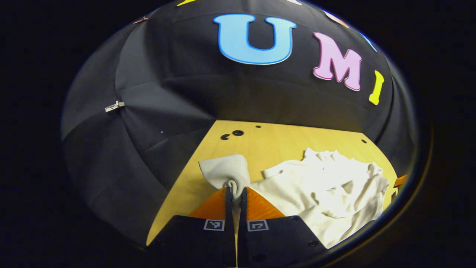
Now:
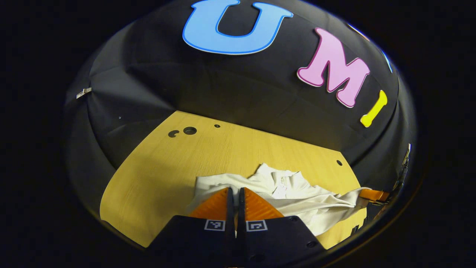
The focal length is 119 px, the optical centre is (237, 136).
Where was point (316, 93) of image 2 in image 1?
[330, 84]
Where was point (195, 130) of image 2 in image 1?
[242, 132]
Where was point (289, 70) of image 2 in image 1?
[307, 71]
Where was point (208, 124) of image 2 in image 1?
[250, 126]
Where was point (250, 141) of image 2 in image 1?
[290, 134]
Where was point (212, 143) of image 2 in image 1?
[262, 139]
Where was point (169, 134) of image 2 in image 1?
[222, 138]
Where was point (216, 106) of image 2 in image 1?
[255, 109]
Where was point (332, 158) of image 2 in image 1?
[357, 138]
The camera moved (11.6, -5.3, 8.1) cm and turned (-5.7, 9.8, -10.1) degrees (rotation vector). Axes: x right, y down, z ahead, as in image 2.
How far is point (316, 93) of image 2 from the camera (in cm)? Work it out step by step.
Match in image 1: (330, 84)
Lens distortion: too large to triangulate
Depth ≈ 35.1 cm
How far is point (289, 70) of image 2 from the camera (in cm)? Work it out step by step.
Match in image 1: (307, 71)
Lens distortion: too large to triangulate
Depth ≈ 30.8 cm
